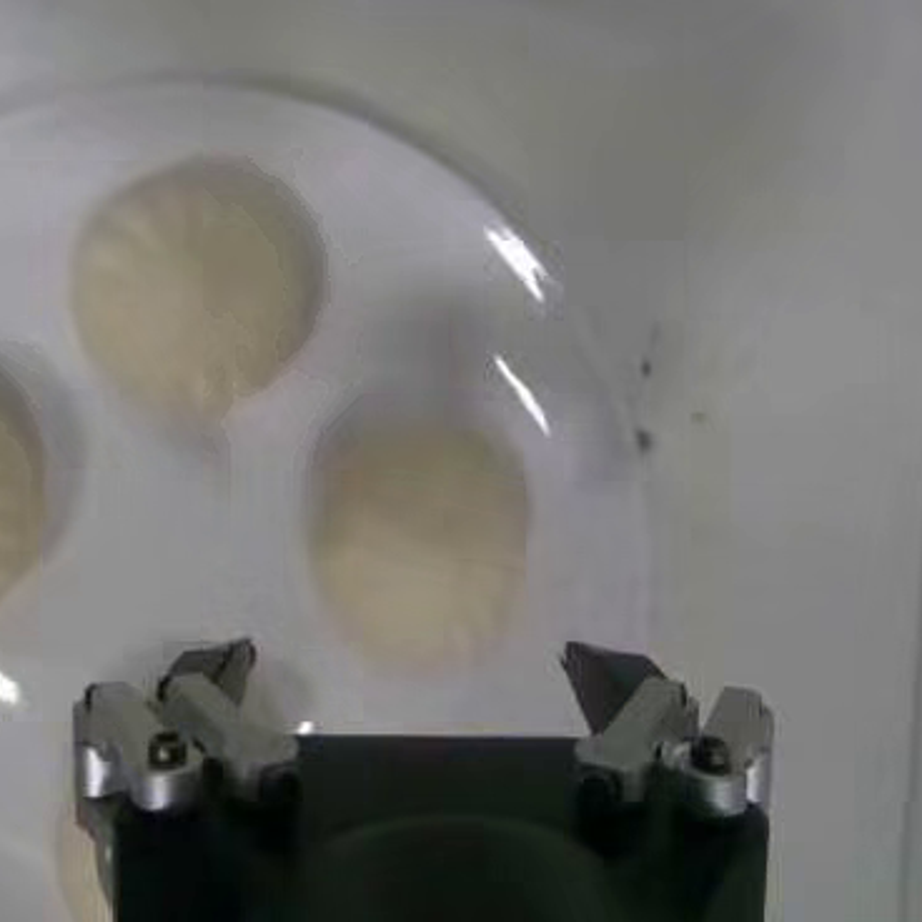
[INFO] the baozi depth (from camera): 0.31 meters
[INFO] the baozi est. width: 0.08 meters
